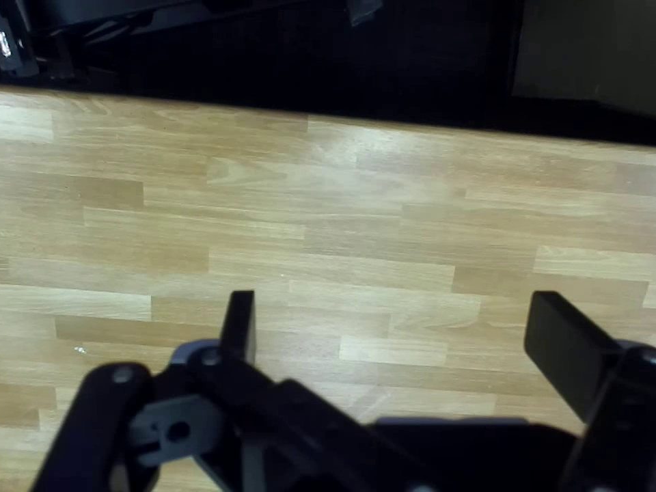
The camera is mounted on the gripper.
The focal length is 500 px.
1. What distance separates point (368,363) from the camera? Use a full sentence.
The camera is separated from point (368,363) by 0.496 m.
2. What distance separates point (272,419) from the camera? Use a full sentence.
The camera is separated from point (272,419) by 0.087 m.
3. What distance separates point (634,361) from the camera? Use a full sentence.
The camera is separated from point (634,361) by 0.119 m.
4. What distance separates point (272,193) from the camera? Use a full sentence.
The camera is separated from point (272,193) by 0.433 m.
